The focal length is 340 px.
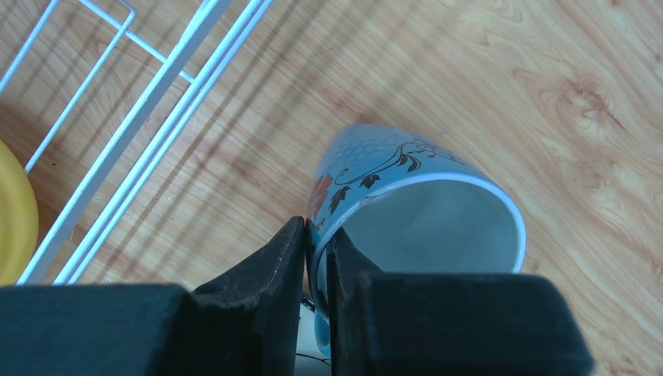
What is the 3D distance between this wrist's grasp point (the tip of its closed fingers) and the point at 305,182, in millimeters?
79

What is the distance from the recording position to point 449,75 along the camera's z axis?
0.730 ft

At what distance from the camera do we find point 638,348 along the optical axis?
0.275 meters

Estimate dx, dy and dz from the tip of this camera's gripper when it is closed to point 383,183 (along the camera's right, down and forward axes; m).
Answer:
(0.024, -0.019, -0.041)

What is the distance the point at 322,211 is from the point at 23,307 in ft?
0.303

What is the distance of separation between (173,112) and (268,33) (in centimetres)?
7.6

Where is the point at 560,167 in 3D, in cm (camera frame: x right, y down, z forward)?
(16.8, -1.4, 24.1)

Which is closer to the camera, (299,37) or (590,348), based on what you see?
(299,37)

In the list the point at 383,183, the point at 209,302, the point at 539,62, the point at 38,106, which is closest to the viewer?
the point at 209,302

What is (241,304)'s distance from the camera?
1.95 inches

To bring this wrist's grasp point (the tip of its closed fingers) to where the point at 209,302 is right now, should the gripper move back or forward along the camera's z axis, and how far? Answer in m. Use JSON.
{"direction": "back", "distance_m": 0.107}

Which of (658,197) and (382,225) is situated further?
(658,197)

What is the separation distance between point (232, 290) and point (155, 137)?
172 millimetres

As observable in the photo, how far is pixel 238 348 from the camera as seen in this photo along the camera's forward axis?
0.055 metres

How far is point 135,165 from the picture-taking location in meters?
0.209

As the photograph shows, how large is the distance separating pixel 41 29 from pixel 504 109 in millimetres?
282

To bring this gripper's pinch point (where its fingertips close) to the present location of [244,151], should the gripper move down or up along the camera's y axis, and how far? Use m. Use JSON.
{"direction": "up", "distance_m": 0.040}

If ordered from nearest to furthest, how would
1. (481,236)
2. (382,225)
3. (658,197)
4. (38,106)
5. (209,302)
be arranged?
(209,302)
(481,236)
(382,225)
(38,106)
(658,197)

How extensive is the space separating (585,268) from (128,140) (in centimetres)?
31.3

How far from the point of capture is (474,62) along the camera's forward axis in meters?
0.222

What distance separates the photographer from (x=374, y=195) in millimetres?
107

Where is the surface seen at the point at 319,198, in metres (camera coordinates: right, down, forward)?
(-0.003, 0.005, 0.132)

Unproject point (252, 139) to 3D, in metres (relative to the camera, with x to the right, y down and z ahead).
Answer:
(-0.049, -0.030, 0.217)

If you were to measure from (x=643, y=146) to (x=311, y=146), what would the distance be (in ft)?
0.799

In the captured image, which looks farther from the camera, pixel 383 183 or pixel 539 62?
pixel 539 62

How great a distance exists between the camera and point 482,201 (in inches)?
5.44

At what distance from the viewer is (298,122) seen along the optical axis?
0.218m
